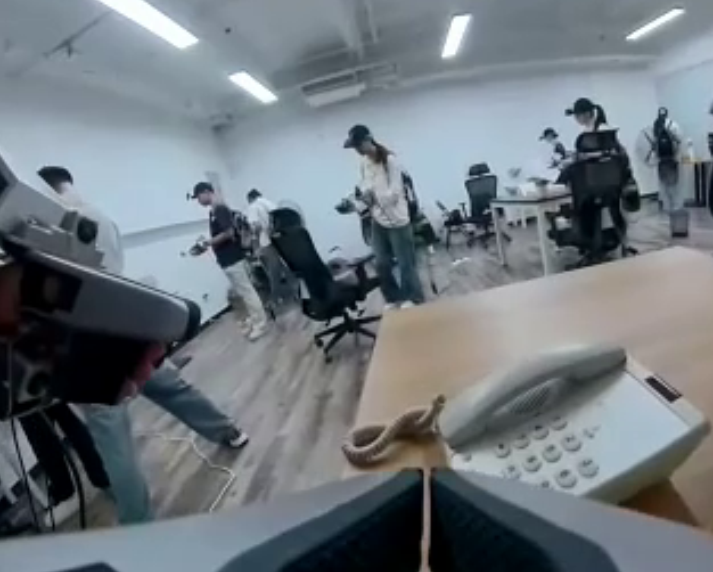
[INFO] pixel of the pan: Pan not visible
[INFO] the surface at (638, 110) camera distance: 14 feet
